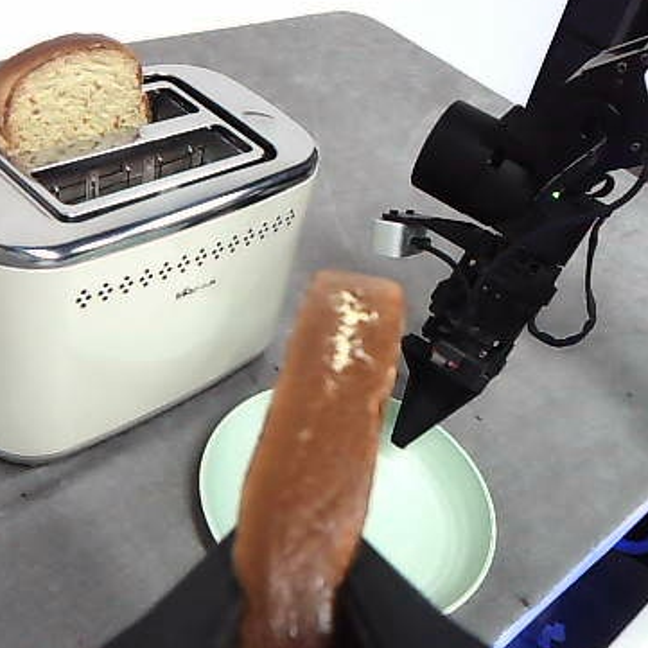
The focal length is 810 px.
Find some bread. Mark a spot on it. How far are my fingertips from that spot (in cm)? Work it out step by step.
Where the fingertips would meet: pixel (297, 571), depth ≈ 12.3 cm
Bread: pixel (316, 464), depth ≈ 10.3 cm
Ahead = object depth − fingertip depth = 10.3 − 12.3 = -2.0 cm
Right of the fingertips ≈ 0.2 cm
Down from the fingertips ≈ -1.8 cm
Straight-line distance = √(ahead² + right² + down²) = √((-2.0)² + 0.2² + (-1.8)²) = 2.7 cm
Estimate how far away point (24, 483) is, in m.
0.516
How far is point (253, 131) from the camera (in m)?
0.524
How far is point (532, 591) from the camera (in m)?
0.543
